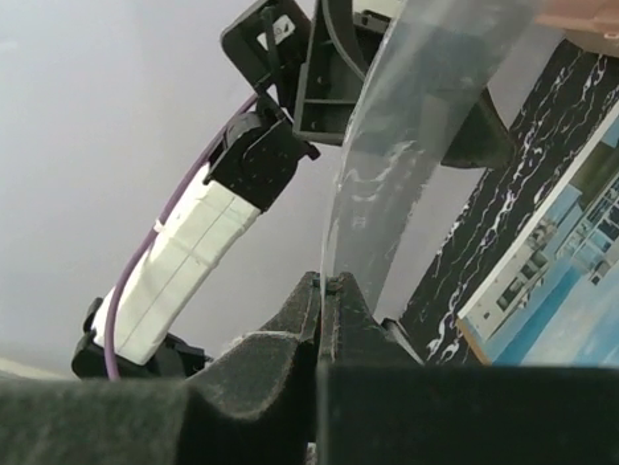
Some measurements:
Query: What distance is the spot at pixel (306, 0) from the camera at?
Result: 77.0 cm, roughly.
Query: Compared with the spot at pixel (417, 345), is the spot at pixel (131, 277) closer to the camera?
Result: Yes.
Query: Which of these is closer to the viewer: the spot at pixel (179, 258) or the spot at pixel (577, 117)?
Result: The spot at pixel (179, 258), it seems.
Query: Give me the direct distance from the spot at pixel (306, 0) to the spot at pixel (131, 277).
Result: About 46.8 cm, straight-line.
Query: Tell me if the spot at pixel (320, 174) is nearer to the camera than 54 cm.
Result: No.
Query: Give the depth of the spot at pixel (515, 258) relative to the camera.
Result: The spot at pixel (515, 258) sits about 74.4 cm away.
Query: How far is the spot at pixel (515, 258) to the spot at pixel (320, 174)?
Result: It's about 30.2 cm.
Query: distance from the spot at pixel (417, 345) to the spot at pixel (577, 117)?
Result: I'd say 40.1 cm.
